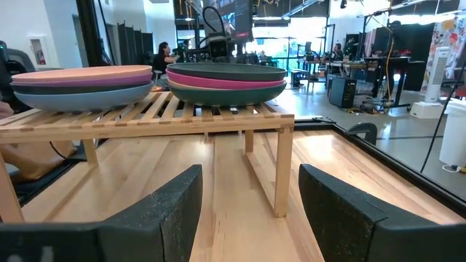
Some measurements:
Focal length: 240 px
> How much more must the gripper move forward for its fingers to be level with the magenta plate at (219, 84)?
21.3 cm along the approach axis.
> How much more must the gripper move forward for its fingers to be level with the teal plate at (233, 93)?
21.6 cm along the approach axis.
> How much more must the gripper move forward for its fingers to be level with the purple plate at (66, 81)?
20.2 cm along the approach axis.
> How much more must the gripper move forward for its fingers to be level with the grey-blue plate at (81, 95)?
20.7 cm along the approach axis.
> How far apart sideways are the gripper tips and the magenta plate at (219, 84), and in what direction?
Best guess: 2.5 cm to the left.
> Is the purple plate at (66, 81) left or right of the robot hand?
Going by the photo, left.
